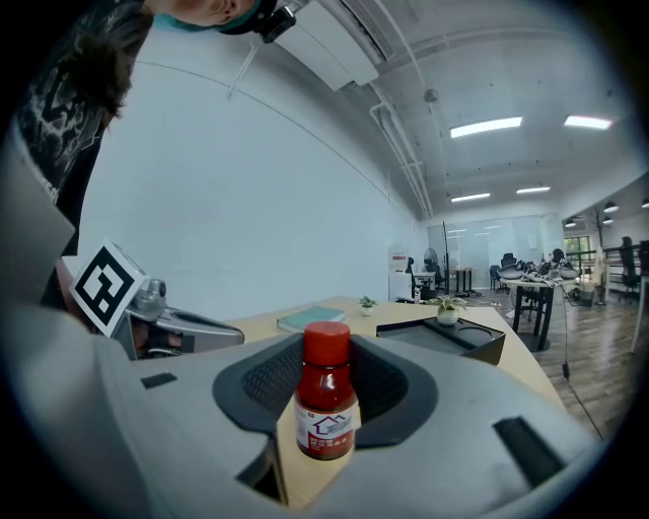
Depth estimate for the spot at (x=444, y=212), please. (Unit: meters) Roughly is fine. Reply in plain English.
Roughly 4.5 m from the viewpoint.
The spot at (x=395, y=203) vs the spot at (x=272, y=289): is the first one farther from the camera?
Yes.
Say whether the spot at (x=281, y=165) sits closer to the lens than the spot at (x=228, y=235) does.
No.
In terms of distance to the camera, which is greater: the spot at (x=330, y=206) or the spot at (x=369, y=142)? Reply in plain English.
The spot at (x=369, y=142) is further.
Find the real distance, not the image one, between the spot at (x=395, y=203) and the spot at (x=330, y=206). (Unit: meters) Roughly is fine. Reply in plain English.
Roughly 2.4 m in a straight line.
